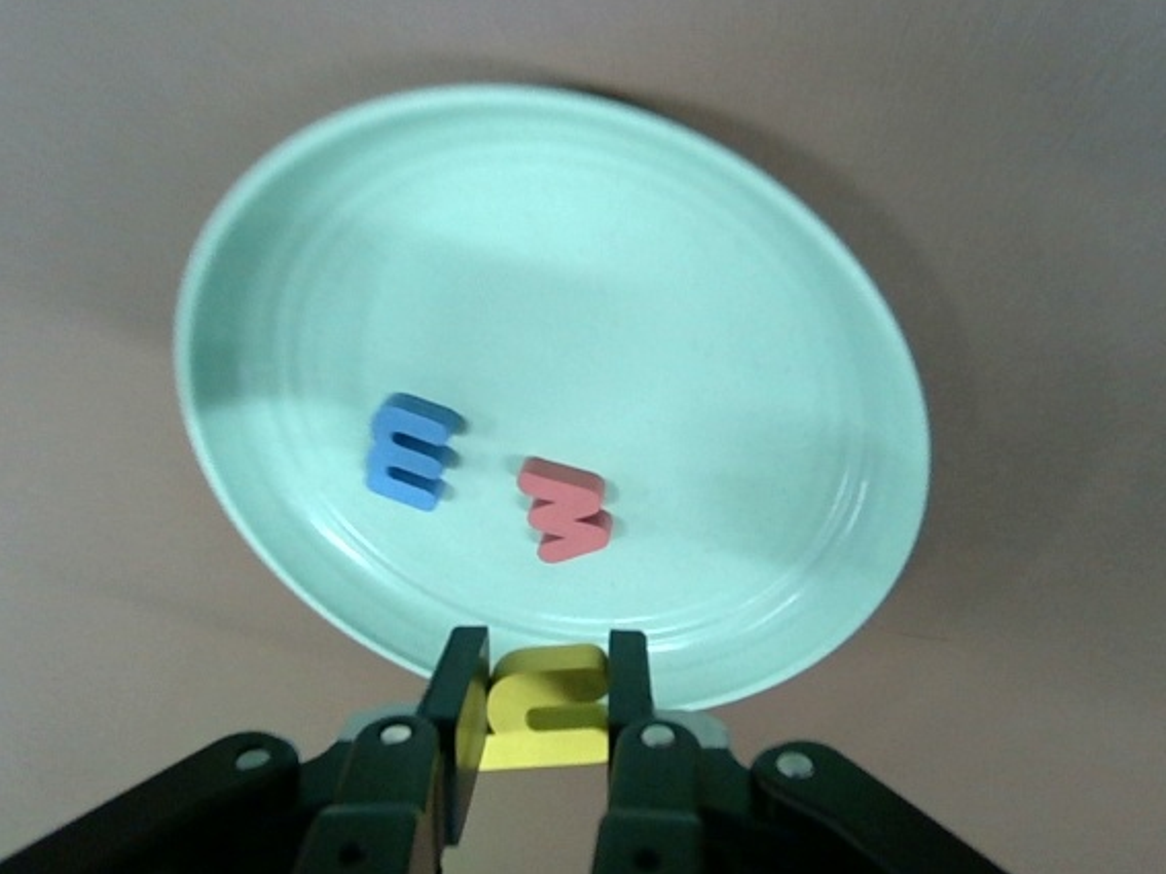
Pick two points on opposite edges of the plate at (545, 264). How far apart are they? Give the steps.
Real span: about 18.9 cm
Edges: (176, 337), (925, 441)
Span in pixels = sqrt((925 - 176)^2 + (441 - 337)^2) = 756 px
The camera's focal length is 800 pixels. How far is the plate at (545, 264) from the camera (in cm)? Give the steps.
Depth = focal length * real span / span in pixels = 800 * 18.9 / 756 = 20.0 cm
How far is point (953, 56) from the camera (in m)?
0.166
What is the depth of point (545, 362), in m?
0.221
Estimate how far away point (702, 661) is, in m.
0.254
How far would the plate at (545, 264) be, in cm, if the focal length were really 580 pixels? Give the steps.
Depth = focal length * real span / span in pixels = 580 * 18.9 / 756 = 14.5 cm
